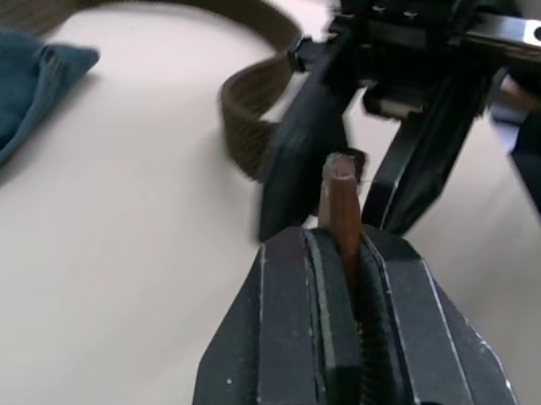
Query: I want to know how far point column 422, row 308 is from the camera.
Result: 66 millimeters
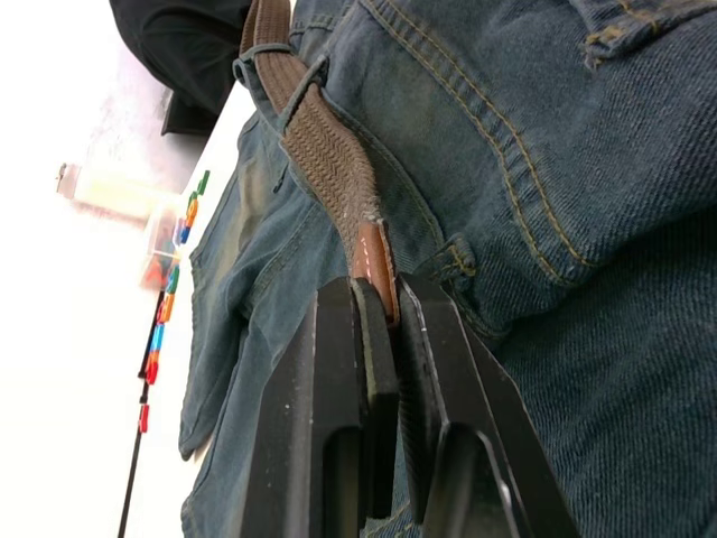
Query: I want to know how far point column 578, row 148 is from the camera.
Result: 96 millimeters
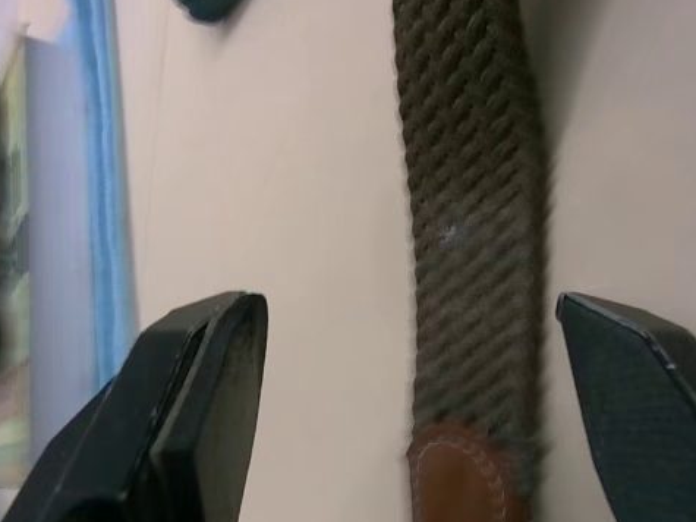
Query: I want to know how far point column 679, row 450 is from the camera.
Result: 61 millimeters
